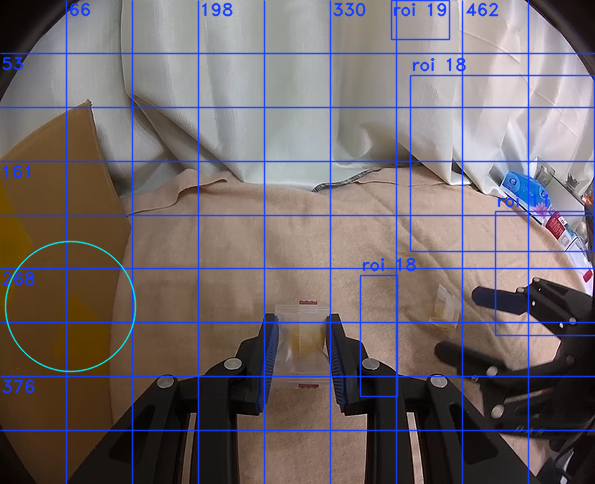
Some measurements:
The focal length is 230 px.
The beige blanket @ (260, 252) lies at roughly 204 mm from the camera.
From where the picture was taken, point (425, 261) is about 208 mm away.
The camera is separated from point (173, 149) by 221 mm.
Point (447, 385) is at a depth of 61 mm.
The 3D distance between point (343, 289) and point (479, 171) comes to 375 mm.
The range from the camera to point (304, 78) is 211 mm.
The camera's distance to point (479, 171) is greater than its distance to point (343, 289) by 123 mm.
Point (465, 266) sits 206 mm from the camera.
